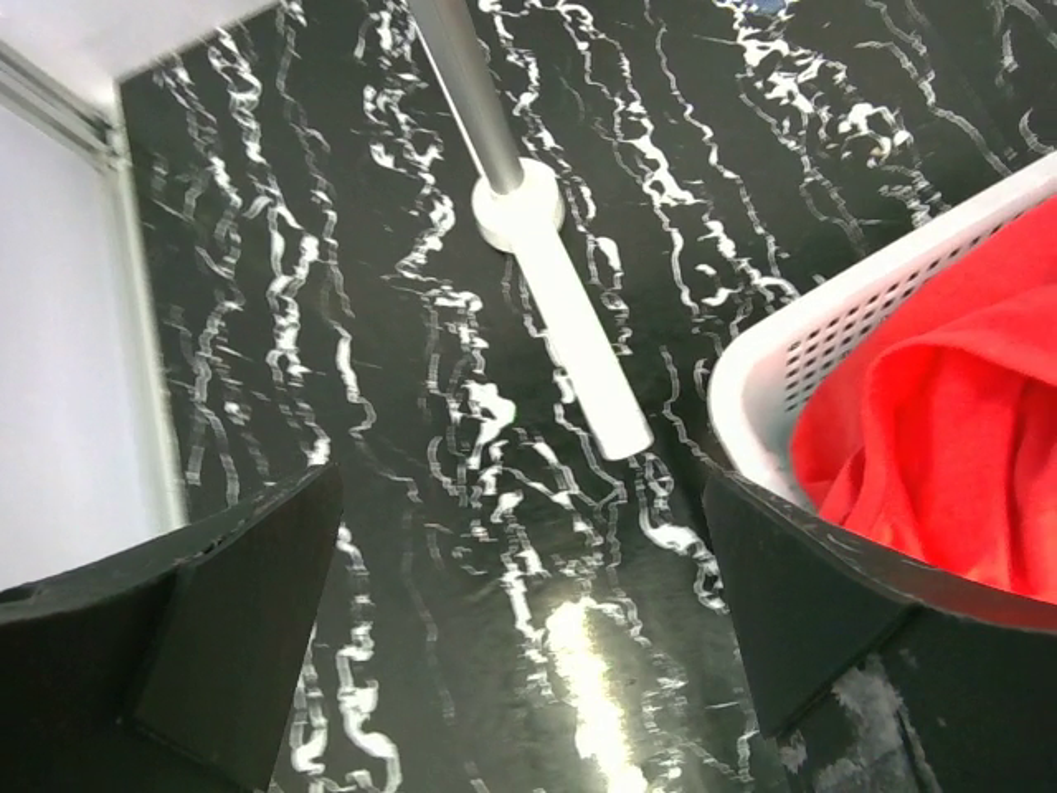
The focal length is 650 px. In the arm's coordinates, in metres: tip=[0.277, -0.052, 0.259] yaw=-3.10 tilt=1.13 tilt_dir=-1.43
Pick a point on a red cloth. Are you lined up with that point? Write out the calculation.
Red cloth: at (922, 450)
Where the gripper would land if lowered straight down: (613, 539)
Gap right in the picture ≈ 0.129 m
Gap up in the picture ≈ 0.026 m
Picture right, in the arm's axes = (cos(yaw), sin(yaw)) = (cos(-3.10), sin(-3.10)) = (-0.999, -0.042)
Picture up, in the arm's axes = (-sin(yaw), cos(yaw)) = (0.042, -0.999)
Move = gap right × picture right + gap up × picture up = 0.129 × (-0.999, -0.042) + 0.026 × (0.042, -0.999) = (-0.128, -0.031) m
Goal = tip + move = (0.277, -0.052) + (-0.128, -0.031) = (0.149, -0.083) m
Length of the move = √((-0.128)² + (-0.031)²) = 0.132 m
Lined up (within 0.02 m)? 0.132 ≥ 0.02, so no
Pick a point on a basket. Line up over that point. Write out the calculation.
Basket: at (772, 367)
Where the gripper would land if lowered straight down: (613, 539)
Gap right in the picture ≈ 0.084 m
Gap up in the picture ≈ 0.075 m
Picture right, in the arm's axes = (cos(yaw), sin(yaw)) = (cos(-3.10), sin(-3.10)) = (-0.999, -0.042)
Picture up, in the arm's axes = (-sin(yaw), cos(yaw)) = (0.042, -0.999)
Move = gap right × picture right + gap up × picture up = 0.084 × (-0.999, -0.042) + 0.075 × (0.042, -0.999) = (-0.081, -0.078) m
Goal = tip + move = (0.277, -0.052) + (-0.081, -0.078) = (0.196, -0.130) m
Length of the move = √((-0.081)² + (-0.078)²) = 0.112 m
Lined up before the move (within 0.02 m)? 0.112 ≥ 0.02, so no
